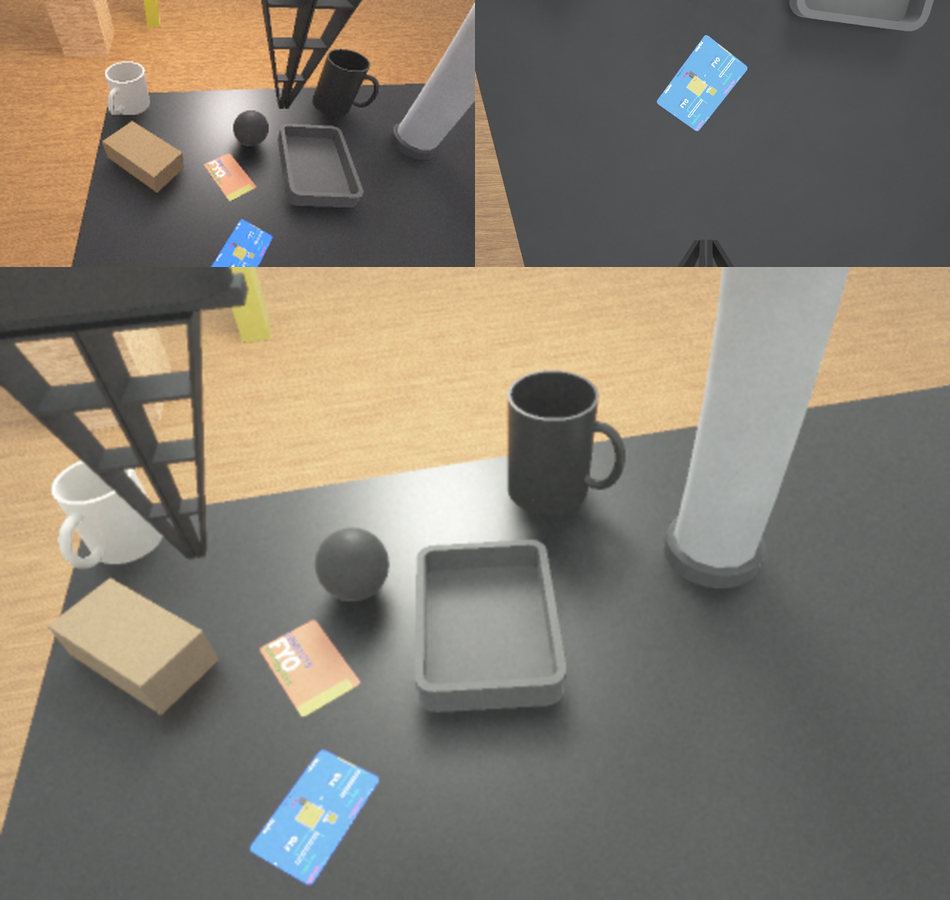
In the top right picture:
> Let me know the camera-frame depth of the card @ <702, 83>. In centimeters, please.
approximately 36.6 cm
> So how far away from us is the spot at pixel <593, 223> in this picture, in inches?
approximately 16.5 in
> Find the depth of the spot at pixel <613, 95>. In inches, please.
approximately 14.5 in
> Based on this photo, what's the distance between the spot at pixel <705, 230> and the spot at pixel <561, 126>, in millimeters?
approximately 198 mm
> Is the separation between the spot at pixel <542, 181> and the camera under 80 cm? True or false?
true
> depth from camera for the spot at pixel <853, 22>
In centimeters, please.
approximately 32.0 cm
